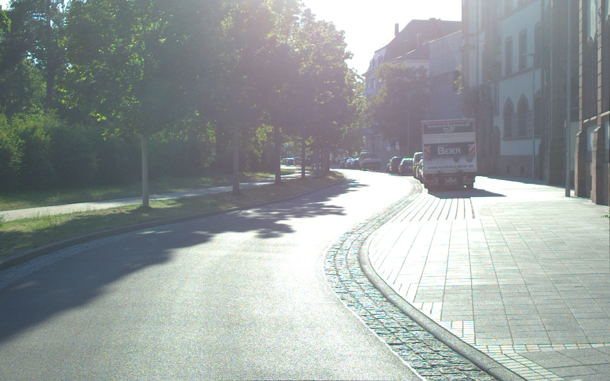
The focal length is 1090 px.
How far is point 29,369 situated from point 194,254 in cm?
814

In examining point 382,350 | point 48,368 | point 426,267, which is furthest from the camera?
point 426,267

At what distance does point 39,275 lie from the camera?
44.6ft

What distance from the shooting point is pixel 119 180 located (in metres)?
43.9

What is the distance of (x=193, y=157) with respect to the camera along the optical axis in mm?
59817

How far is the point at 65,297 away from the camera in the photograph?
38.1ft

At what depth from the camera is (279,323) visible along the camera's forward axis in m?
9.91

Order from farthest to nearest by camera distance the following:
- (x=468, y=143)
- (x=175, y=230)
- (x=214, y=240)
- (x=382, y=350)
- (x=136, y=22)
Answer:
1. (x=468, y=143)
2. (x=136, y=22)
3. (x=175, y=230)
4. (x=214, y=240)
5. (x=382, y=350)

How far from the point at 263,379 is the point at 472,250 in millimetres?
9159

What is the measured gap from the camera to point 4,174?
32.4m

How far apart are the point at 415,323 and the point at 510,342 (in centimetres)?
140

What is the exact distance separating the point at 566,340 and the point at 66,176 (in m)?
30.4

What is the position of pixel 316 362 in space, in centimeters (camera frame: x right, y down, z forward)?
(10, 129, 805)

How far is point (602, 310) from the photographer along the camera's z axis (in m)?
10.2

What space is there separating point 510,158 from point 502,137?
2683 mm

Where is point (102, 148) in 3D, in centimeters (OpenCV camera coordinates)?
(-729, -138, 3965)

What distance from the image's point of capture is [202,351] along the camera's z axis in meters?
8.31

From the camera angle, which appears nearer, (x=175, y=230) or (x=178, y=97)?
(x=175, y=230)

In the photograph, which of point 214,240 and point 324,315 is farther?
point 214,240

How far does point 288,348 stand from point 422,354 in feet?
3.43

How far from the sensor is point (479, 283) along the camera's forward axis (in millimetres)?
12445

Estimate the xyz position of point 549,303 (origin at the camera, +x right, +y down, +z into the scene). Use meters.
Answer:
(2.45, 1.15, 10.82)

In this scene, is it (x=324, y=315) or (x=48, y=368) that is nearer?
(x=48, y=368)
